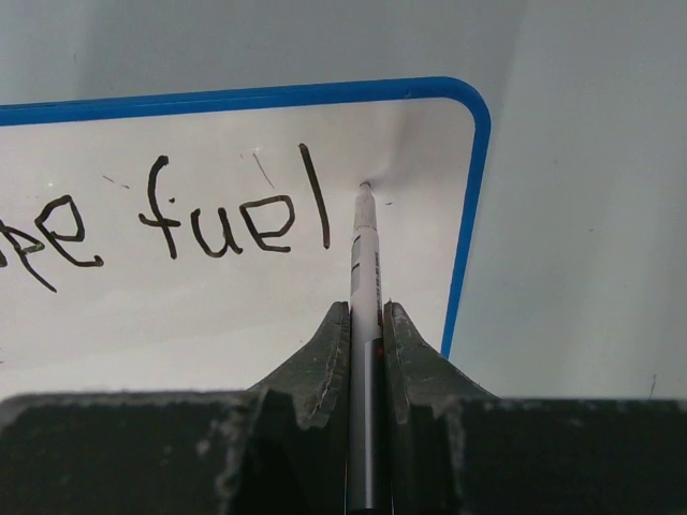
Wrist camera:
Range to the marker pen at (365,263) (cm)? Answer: 15.3 cm
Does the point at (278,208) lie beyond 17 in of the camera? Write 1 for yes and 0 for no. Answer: 0
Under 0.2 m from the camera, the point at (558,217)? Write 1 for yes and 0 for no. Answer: 0
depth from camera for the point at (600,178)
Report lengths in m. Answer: 0.325 m
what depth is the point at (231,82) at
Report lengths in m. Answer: 0.340 m
